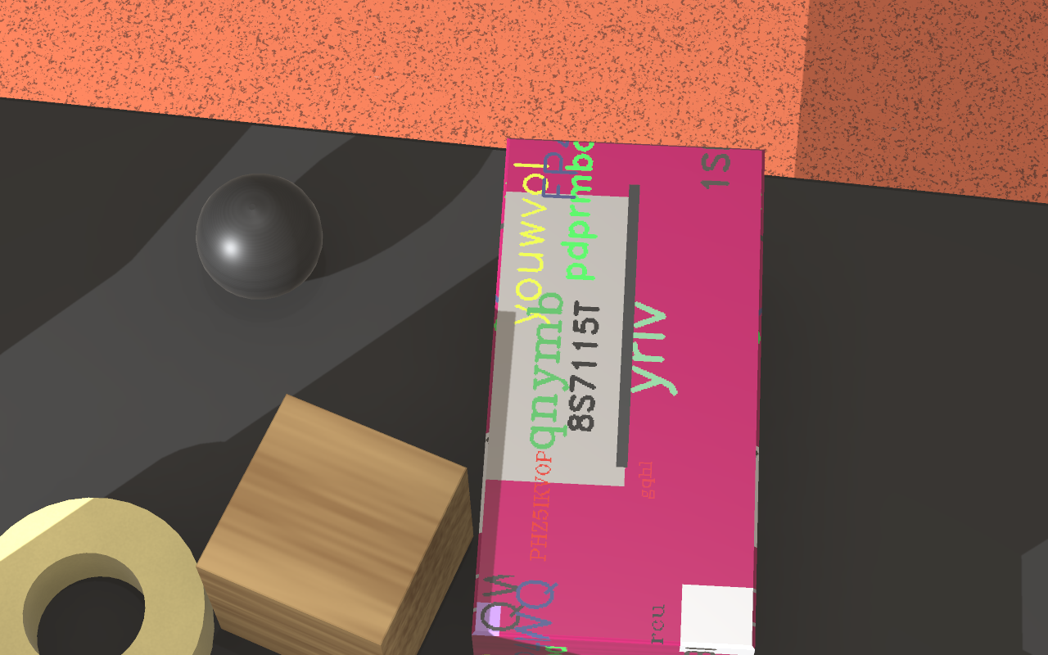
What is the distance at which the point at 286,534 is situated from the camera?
60.3cm

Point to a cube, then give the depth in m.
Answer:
(336,539), 0.602 m

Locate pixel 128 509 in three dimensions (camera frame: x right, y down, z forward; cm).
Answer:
(-10.5, 4.8, 64.0)

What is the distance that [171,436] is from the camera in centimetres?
67.0

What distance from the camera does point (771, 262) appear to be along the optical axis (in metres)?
0.69

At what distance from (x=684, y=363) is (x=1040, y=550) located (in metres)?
0.13

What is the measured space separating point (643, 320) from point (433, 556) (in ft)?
0.27

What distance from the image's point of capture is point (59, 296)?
2.259 ft

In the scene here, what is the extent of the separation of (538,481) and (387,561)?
46 millimetres

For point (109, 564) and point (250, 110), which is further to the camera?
point (250, 110)

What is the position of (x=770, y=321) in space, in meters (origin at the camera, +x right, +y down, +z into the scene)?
(0.070, -0.002, 0.682)

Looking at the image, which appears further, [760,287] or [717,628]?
[760,287]

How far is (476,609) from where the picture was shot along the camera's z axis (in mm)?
569

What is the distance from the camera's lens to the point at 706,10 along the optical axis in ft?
5.53

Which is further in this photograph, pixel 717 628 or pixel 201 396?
pixel 201 396

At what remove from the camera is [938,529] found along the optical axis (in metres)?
0.66

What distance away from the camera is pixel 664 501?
58.0 cm

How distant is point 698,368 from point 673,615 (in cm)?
6.4
